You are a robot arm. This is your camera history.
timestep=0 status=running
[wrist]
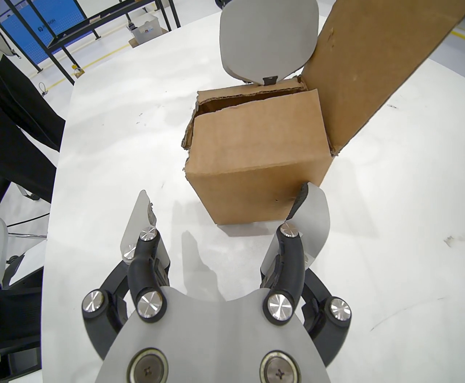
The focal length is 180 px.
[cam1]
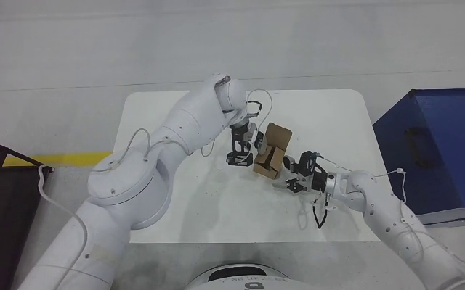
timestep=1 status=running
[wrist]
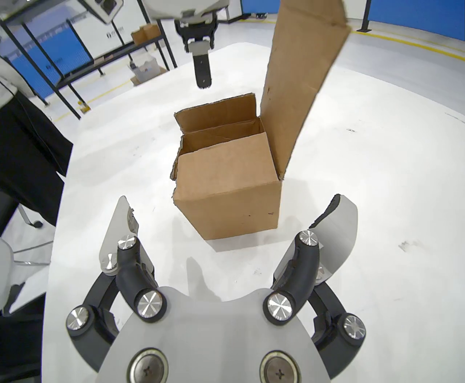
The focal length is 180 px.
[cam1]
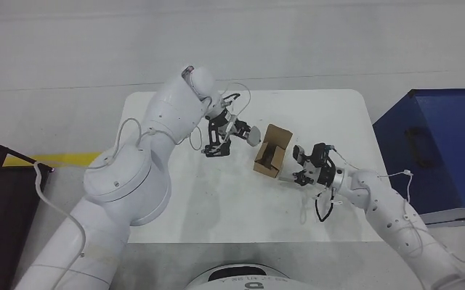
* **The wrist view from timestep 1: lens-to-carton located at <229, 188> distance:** 12.0 cm
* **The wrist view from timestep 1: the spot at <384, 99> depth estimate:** 24.0 cm
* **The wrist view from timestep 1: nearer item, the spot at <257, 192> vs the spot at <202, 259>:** the spot at <257, 192>
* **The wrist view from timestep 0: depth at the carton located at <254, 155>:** 9.5 cm
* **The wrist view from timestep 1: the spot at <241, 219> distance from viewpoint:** 15.4 cm
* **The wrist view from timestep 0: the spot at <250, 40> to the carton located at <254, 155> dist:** 7.0 cm
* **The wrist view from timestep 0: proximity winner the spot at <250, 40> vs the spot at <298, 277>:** the spot at <298, 277>
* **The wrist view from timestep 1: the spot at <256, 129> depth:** 17.1 cm
